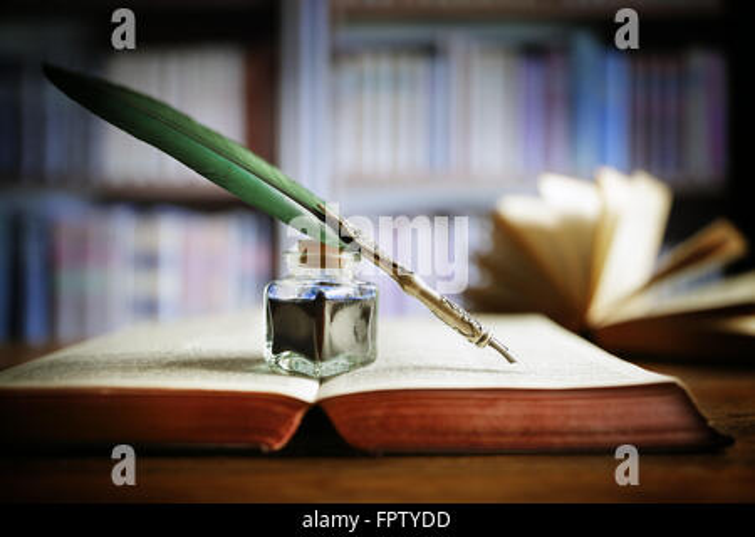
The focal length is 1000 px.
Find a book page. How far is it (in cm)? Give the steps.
Pixel: (484, 366)
Edge pixels: (322, 383), (671, 380)
Span in pixels = √((671 − 322)² + (383 − 380)²) = 349 px
Physical span ≈ 14.9 cm
Depth = focal length × physical span ÷ span in pixels = 1000 × 14.9 ÷ 349 = 42.7 cm
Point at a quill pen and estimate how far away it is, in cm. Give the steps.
Pixel: (252, 185)
Edge pixels: (47, 64), (514, 359)
Span in pixels = √((514 − 47)² + (359 − 64)²) = 552 px
Physical span ≈ 23.2 cm
Depth = focal length × physical span ÷ span in pixels = 1000 × 23.2 ÷ 552 = 42.0 cm
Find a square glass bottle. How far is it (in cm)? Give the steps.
Pixel: (321, 314)
Edge pixels: (317, 376), (321, 244)
Span in pixels = √((321 − 317)² + (376 − 244)²) = 132 px
Physical span ≈ 5.6 cm
Depth = focal length × physical span ÷ span in pixels = 1000 × 5.6 ÷ 132 = 42.4 cm
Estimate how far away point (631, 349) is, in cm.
56.7
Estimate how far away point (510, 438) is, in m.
0.367
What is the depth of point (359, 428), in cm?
36.7
